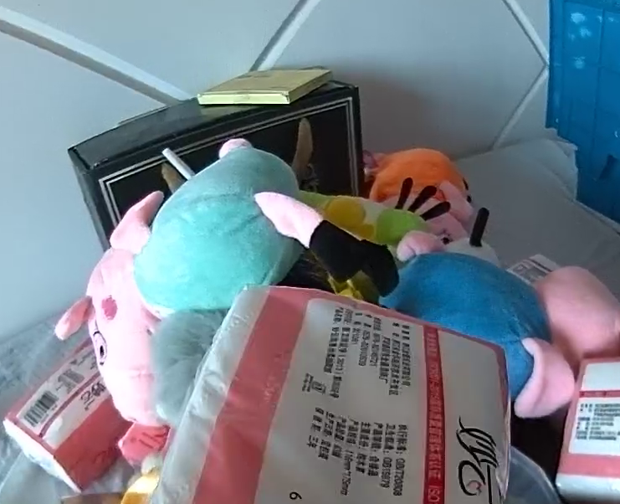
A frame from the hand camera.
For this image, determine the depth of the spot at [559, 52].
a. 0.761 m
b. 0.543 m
b
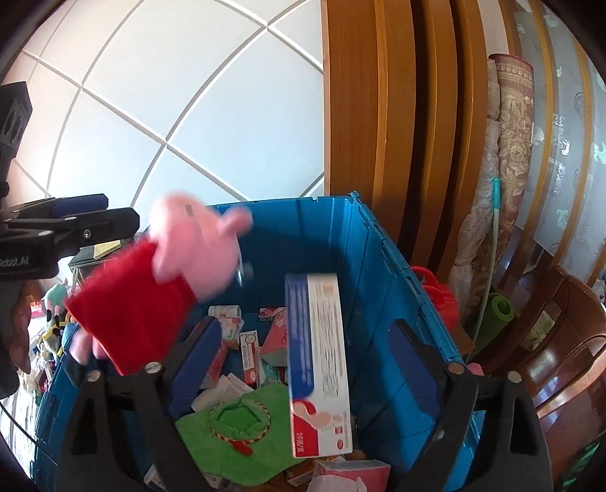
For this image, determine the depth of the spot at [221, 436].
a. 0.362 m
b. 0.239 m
b
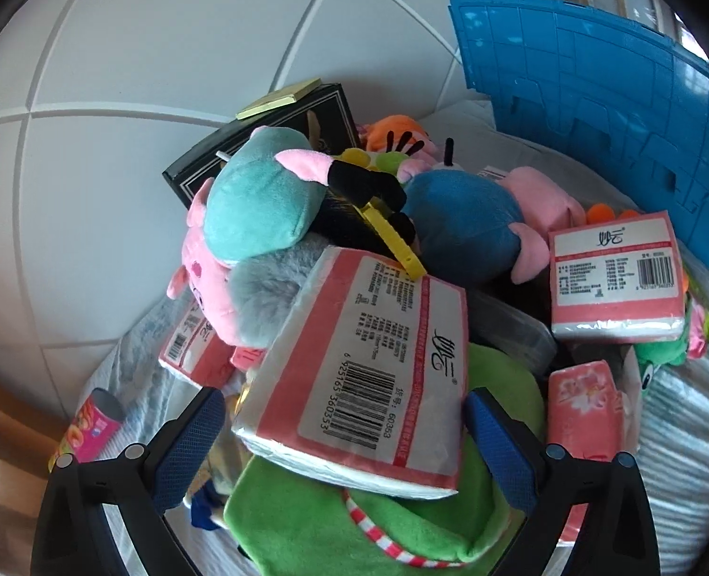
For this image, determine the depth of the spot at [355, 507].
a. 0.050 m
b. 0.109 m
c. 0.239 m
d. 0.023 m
b
